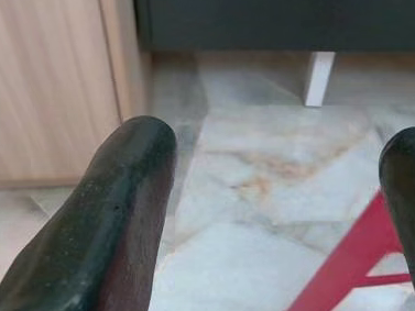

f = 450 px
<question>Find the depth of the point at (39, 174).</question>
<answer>In camera coordinates, the point at (39, 174) has a depth of 28.1 inches.</answer>
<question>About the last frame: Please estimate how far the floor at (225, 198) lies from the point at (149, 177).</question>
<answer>Straight-line distance, the floor at (225, 198) to the point at (149, 177): 28.8 inches.</answer>
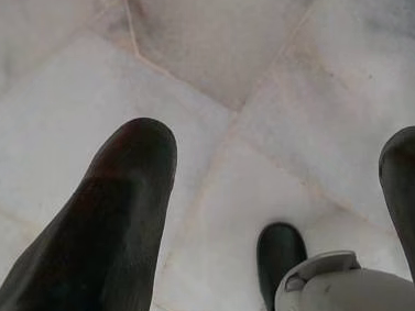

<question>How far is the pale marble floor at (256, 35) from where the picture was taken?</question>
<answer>The range from the camera to the pale marble floor at (256, 35) is 25.0 inches.</answer>
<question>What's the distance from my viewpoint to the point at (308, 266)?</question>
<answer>In this image, the depth of the point at (308, 266) is roughly 12.4 inches.</answer>
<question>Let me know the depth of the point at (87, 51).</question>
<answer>The distance from the camera to the point at (87, 51) is 25.9 inches.</answer>
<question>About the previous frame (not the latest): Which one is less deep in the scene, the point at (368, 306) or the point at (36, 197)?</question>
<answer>Comparing how far the point at (368, 306) and the point at (36, 197) are from the camera, the nearer is the point at (368, 306).</answer>
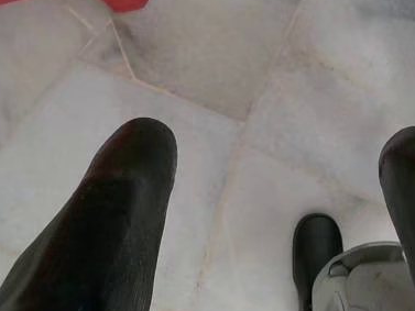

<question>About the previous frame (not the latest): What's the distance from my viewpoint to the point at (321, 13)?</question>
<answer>Looking through the camera, the point at (321, 13) is about 24.7 inches away.</answer>
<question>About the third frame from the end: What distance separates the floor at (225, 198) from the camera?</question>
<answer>Looking through the camera, the floor at (225, 198) is about 31.8 inches away.</answer>
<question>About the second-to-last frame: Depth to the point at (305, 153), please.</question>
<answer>The camera sees the point at (305, 153) at a depth of 24.5 inches.</answer>
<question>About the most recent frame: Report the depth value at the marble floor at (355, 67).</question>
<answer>The distance from the camera to the marble floor at (355, 67) is 24.2 inches.</answer>
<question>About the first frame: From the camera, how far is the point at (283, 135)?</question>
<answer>The point at (283, 135) is at a depth of 36.0 inches.</answer>
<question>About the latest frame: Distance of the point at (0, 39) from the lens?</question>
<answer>The point at (0, 39) has a depth from the camera of 26.2 inches.</answer>
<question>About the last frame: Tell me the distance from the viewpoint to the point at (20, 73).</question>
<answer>As far as I can tell, the point at (20, 73) is 26.1 inches from the camera.</answer>
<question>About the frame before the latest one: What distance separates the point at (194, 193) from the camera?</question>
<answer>The depth of the point at (194, 193) is 25.0 inches.</answer>
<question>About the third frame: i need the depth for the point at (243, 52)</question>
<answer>The camera sees the point at (243, 52) at a depth of 24.8 inches.</answer>
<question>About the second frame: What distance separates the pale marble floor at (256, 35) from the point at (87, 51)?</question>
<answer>The pale marble floor at (256, 35) and the point at (87, 51) sit about 9.7 inches from each other.</answer>
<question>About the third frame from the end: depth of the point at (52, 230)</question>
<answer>Measured from the camera, the point at (52, 230) is 2.6 inches away.</answer>
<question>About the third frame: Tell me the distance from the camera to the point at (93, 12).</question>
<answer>Relative to the camera, the point at (93, 12) sits at a depth of 25.6 inches.</answer>
